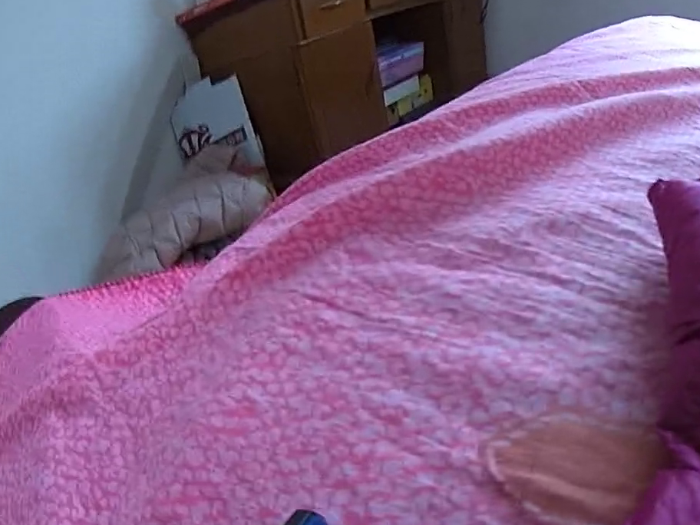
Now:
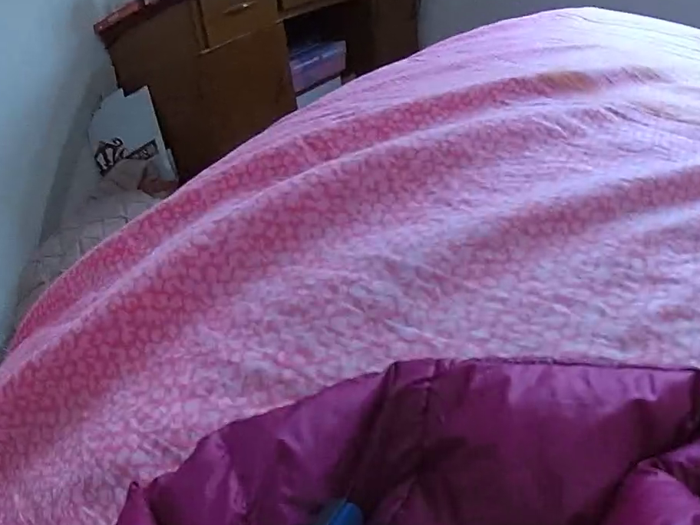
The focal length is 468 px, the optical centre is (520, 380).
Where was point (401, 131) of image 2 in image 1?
[638, 90]
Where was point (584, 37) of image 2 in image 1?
[688, 42]
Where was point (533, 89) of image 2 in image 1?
[696, 76]
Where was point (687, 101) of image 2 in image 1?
out of view
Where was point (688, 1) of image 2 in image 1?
out of view
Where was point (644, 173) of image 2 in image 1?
out of view
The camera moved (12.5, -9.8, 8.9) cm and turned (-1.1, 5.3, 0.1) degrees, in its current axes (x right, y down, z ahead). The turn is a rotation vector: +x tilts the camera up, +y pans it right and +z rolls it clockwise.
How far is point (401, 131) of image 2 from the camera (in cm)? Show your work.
Same point in image 1: (638, 90)
Lens distortion: too large to triangulate
Estimated depth ≈ 21.5 cm
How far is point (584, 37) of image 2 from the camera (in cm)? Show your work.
Same point in image 1: (688, 42)
Lens distortion: too large to triangulate
Estimated depth ≈ 47.9 cm
